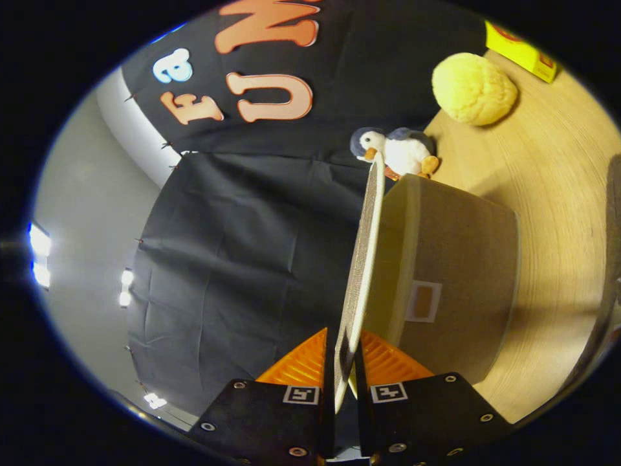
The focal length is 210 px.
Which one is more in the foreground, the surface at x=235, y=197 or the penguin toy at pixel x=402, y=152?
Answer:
Of the surface at x=235, y=197 and the penguin toy at pixel x=402, y=152, the one in front from the camera's view is the penguin toy at pixel x=402, y=152.
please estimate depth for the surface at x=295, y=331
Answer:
The image puts the surface at x=295, y=331 at a depth of 81.0 cm.
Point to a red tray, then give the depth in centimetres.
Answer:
This image doesn't seem to have a red tray in it.
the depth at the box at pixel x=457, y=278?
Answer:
The z-distance from the camera to the box at pixel x=457, y=278 is 14.5 cm.
